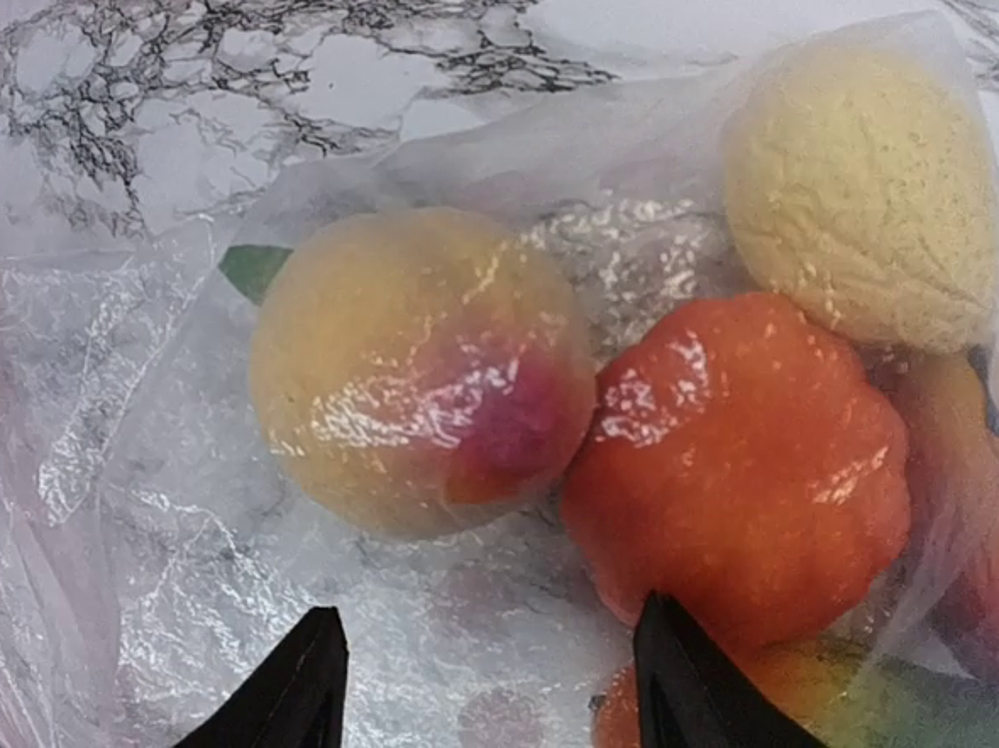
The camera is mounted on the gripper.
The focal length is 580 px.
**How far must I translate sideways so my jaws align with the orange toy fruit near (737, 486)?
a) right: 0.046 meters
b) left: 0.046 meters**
a

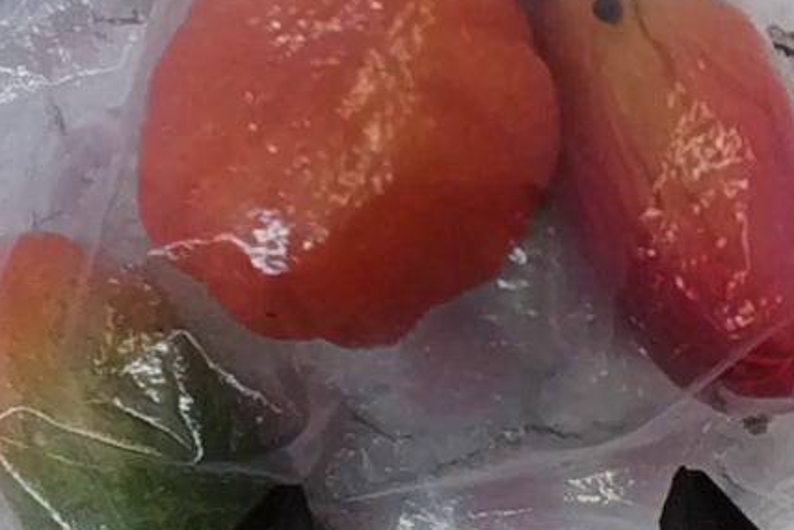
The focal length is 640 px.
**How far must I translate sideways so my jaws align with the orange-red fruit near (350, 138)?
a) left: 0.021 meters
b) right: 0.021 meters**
a

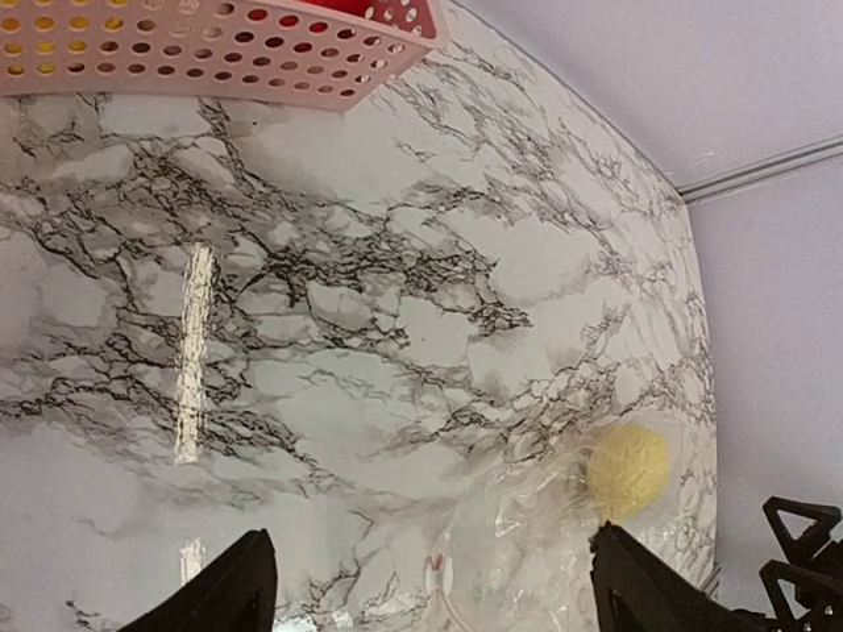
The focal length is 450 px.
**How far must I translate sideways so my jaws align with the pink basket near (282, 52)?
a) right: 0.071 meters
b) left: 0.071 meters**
b

